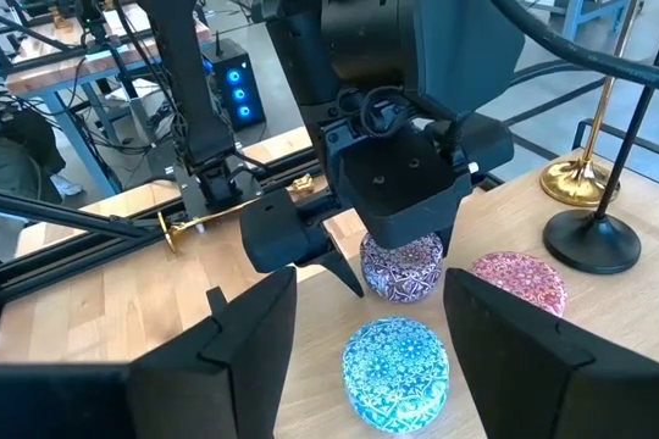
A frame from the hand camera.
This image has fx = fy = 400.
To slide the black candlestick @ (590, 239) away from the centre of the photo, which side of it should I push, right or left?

left

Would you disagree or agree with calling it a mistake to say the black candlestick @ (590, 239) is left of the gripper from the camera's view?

agree

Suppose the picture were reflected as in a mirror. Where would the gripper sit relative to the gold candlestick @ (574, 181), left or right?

right

